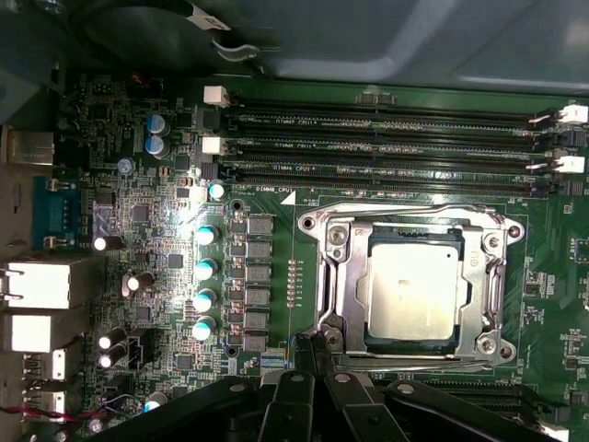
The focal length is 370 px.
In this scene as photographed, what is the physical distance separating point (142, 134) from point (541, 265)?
0.636ft

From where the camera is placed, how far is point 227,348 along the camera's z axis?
0.552 ft

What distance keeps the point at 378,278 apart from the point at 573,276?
0.311 ft

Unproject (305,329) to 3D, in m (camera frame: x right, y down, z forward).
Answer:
(0.006, 0.047, 0.168)

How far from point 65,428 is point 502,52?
0.771 feet

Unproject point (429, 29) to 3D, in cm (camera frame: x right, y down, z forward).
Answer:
(4.6, -6.6, 12.0)

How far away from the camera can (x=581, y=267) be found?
0.170 metres

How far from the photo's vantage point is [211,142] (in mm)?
146

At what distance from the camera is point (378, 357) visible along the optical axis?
165 millimetres

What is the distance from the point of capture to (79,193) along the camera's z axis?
0.537 feet

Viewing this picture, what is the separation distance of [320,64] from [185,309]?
0.124m

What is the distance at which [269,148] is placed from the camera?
0.163 metres

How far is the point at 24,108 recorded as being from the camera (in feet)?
0.465

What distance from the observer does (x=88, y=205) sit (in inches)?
6.47

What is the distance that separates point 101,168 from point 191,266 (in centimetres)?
6.0

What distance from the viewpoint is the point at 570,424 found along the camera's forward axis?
0.565 feet

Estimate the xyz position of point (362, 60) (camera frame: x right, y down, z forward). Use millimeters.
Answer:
(29, -70, 151)

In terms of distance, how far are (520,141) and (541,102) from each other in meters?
0.020

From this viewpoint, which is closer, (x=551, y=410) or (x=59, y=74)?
(x=59, y=74)
